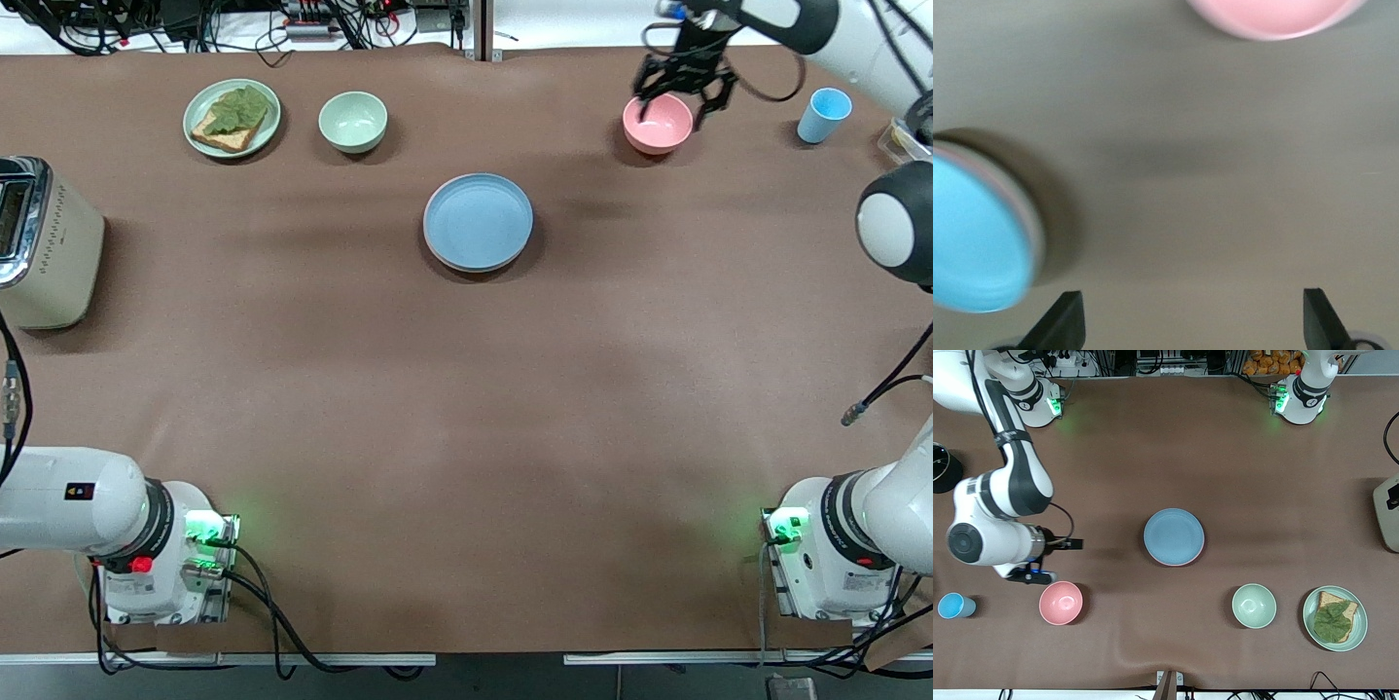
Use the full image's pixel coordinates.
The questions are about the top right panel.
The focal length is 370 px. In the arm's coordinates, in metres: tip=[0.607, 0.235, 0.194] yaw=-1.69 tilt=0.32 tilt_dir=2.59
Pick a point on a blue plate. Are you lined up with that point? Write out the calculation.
Blue plate: at (958, 231)
Where the gripper would land: (1235, 139)
Offset right in the image ≈ -0.293 m
Offset up in the image ≈ -0.104 m
Image right, in the arm's axes = (cos(yaw), sin(yaw)) = (cos(-1.69), sin(-1.69)) = (-0.119, -0.993)
Image up, in the arm's axes = (-sin(yaw), cos(yaw)) = (0.993, -0.119)
Move = offset right * image right + offset up * image up = -0.293 * (-0.119, -0.993) + (-0.104) * (0.993, -0.119) = (-0.068, 0.303) m
New position = tip + move = (0.607, 0.235) + (-0.068, 0.303) = (0.539, 0.538) m
Distance to move = sqrt((-0.068)^2 + 0.303^2) = 0.311 m
Lined up (within 0.02 m)? 0.311 >= 0.02, so no
